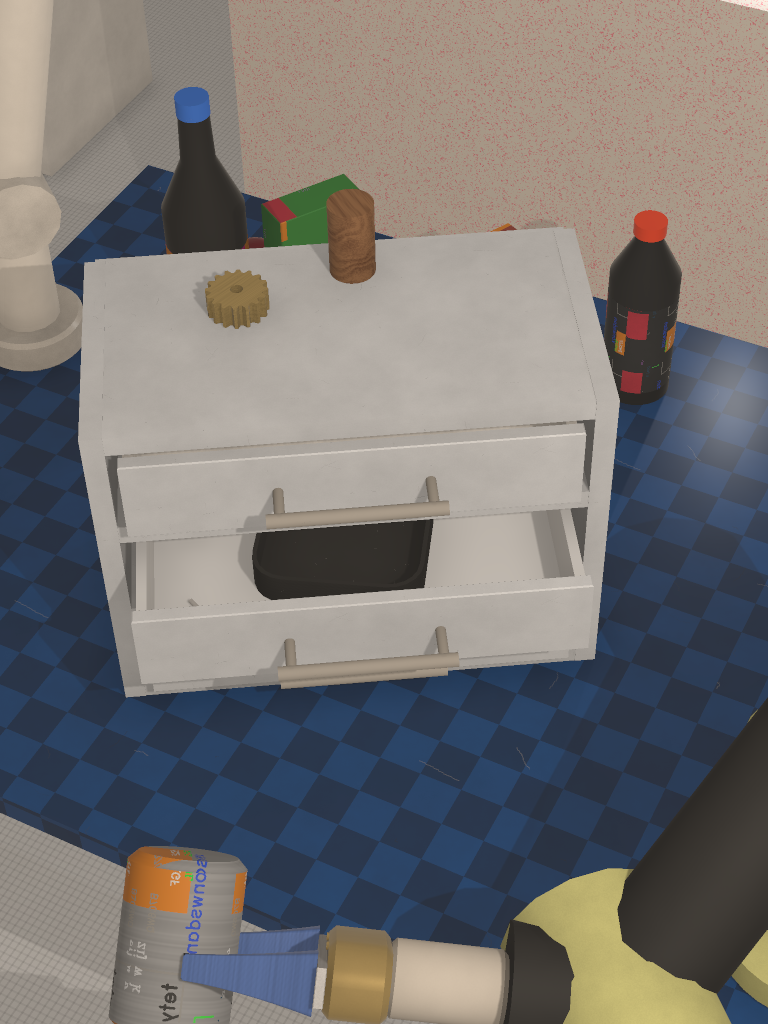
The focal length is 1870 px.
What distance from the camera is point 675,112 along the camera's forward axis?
195.2cm

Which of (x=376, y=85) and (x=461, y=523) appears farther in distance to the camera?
(x=376, y=85)

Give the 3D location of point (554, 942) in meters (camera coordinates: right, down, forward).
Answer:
(0.101, 0.256, 1.110)

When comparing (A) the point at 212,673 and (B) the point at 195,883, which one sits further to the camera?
(A) the point at 212,673

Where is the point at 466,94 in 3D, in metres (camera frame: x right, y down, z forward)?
(0.091, -0.460, 2.063)

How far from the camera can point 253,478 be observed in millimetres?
1357

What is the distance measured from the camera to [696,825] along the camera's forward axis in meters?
1.106

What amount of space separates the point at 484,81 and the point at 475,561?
75.2cm

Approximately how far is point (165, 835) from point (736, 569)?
1.793ft

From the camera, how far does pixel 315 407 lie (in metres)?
1.351

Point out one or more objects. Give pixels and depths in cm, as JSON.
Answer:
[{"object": "gear", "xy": [237, 299], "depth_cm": 140.8}, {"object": "cylinder", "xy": [351, 236], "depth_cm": 141.7}]

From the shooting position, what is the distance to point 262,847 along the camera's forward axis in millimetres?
1433

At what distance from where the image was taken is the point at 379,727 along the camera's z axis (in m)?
1.512

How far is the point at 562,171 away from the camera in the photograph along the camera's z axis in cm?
207.2

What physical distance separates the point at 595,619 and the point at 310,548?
24.0 centimetres

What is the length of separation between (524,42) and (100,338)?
0.771 m

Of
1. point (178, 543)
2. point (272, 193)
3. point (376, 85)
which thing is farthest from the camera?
point (272, 193)

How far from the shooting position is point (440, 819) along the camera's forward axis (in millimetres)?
1449
